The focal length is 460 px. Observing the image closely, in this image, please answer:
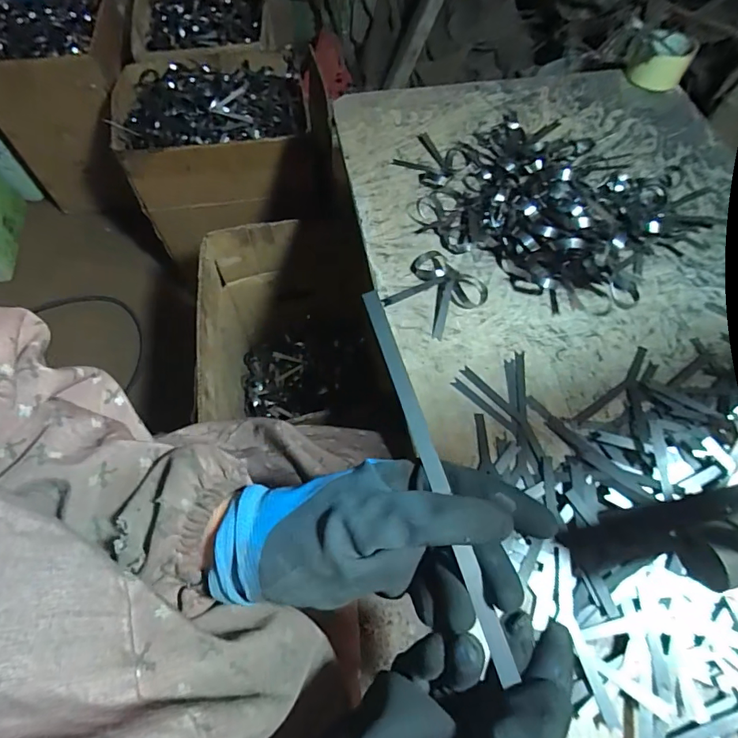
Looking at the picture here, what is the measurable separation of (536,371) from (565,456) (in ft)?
0.306

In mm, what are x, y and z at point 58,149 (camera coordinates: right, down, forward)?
(-790, -560, 1166)

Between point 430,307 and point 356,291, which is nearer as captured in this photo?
point 430,307

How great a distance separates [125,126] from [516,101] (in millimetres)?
733

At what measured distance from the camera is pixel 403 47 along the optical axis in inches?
55.37

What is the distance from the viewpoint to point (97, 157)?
1.188 metres

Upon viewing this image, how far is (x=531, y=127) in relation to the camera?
2.171 ft

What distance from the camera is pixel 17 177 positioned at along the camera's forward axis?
4.066ft

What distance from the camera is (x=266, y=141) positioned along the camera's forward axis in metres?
0.871

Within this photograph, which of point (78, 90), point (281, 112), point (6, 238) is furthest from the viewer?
point (6, 238)

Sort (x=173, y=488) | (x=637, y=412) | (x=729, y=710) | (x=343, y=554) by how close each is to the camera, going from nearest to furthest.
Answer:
1. (x=343, y=554)
2. (x=173, y=488)
3. (x=729, y=710)
4. (x=637, y=412)

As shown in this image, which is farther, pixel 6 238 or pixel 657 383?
pixel 6 238

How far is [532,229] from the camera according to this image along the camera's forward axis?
50.1cm

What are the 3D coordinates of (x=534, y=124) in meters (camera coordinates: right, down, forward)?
(0.241, -0.356, 0.666)

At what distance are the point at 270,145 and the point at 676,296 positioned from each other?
73.0 cm

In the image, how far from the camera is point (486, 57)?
5.239ft

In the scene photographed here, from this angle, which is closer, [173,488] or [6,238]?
[173,488]

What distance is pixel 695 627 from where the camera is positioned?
0.366 m

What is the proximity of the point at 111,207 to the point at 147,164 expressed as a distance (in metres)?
0.519

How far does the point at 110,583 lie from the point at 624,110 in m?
0.845

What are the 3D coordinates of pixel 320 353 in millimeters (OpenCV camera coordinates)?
(-111, -37, 1058)

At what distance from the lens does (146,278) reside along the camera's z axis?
1336 millimetres

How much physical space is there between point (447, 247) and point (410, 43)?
3.884ft
